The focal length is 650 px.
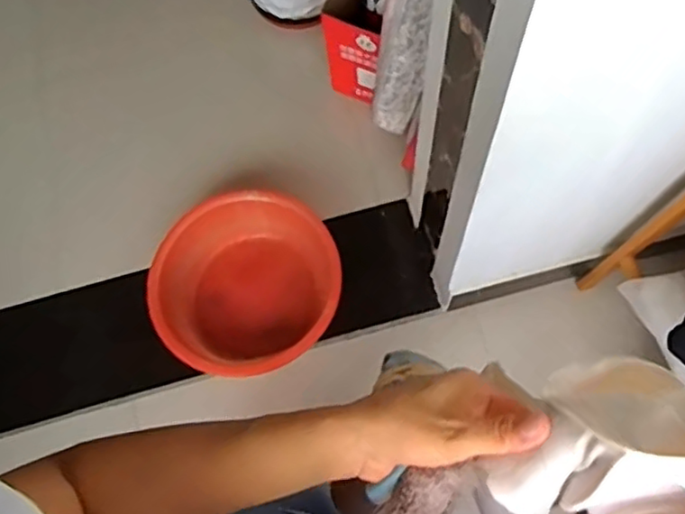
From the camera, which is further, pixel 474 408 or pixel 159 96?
pixel 159 96

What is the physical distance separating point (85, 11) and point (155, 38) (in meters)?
0.19

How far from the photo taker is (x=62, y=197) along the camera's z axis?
2.18 metres

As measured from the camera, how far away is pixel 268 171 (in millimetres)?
2039

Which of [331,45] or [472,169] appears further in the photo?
[331,45]

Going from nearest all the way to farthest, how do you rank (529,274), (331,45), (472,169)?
(472,169)
(529,274)
(331,45)

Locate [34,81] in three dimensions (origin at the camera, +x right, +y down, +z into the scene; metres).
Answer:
(-0.930, -0.530, 1.985)

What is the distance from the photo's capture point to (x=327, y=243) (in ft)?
4.91

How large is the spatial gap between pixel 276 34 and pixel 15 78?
2.635ft

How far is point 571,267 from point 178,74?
4.122 feet

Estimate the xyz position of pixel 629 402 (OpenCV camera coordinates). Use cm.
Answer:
(14.2, 7.2, 32.1)

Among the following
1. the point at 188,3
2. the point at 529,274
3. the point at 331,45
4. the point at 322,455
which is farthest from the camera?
the point at 188,3

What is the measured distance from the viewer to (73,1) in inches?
70.92

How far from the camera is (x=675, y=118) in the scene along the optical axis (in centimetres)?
93.3

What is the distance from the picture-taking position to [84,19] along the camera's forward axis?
183.1cm

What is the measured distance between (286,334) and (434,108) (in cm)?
64.2

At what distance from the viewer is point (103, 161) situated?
6.997ft

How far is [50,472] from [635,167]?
1.00 metres

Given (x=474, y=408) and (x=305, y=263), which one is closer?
(x=474, y=408)

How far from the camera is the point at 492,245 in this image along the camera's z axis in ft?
4.04

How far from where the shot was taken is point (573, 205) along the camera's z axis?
1.17m

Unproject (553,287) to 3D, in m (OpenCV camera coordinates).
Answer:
(0.497, 0.071, 1.531)

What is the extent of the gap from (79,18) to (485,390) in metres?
1.80
